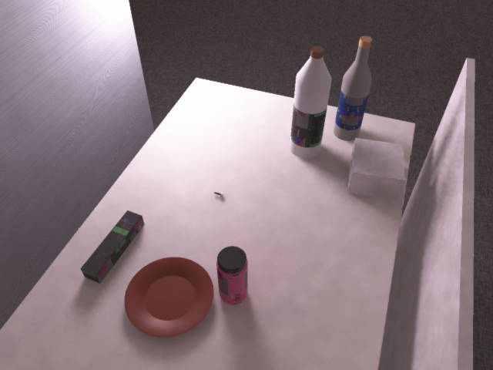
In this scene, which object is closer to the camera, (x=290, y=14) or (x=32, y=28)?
(x=32, y=28)

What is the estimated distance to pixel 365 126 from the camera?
1.33 meters

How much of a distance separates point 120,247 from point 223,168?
1.180 ft

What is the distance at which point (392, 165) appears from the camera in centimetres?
110.6

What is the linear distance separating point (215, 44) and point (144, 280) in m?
2.40

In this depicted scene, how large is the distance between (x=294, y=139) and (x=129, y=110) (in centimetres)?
67.5

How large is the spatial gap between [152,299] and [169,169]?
396 mm

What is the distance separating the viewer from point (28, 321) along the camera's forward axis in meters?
0.90

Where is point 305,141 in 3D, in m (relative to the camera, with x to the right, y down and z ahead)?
(0.160, -0.118, 1.189)

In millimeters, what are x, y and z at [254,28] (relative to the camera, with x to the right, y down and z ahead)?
(59, -1144, 3203)

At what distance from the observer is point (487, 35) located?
3123mm

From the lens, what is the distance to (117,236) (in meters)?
1.00

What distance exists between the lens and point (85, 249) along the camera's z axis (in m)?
1.02

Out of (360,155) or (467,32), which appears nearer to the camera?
(360,155)

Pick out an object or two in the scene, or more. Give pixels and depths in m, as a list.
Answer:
- bottle (310, 105): 1.103 m
- box (377, 169): 1.096 m

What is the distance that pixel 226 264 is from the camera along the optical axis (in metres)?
0.83

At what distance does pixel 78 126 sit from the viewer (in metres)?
1.32

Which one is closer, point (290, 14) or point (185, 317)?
point (185, 317)
